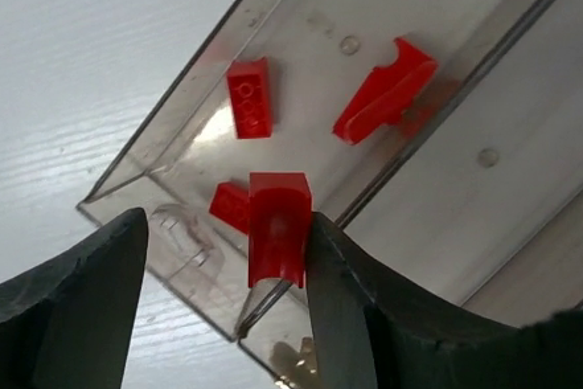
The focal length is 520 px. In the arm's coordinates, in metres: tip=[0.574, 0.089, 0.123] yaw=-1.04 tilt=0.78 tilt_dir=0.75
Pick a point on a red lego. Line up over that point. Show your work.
Red lego: pixel (278, 228)
Where the gripper would land: (277, 171)
Error right in the image: about 0.016 m
Error up in the image: about 0.000 m
Image right, in the arm's axes = (cos(yaw), sin(yaw)) = (cos(-1.04), sin(-1.04)) = (0.506, -0.862)
Image up, in the arm's axes = (-sin(yaw), cos(yaw)) = (0.862, 0.506)
Move = error right * image right + error up * image up = 0.016 * (0.506, -0.862) + 0.000 * (0.862, 0.506) = (0.008, -0.014) m
Target = tip + move = (0.574, 0.089) + (0.008, -0.014) = (0.582, 0.075) m
Distance to move = sqrt(0.008^2 + (-0.014)^2) = 0.016 m
Already lined up (within 0.02 m)? 0.016 < 0.02, so yes
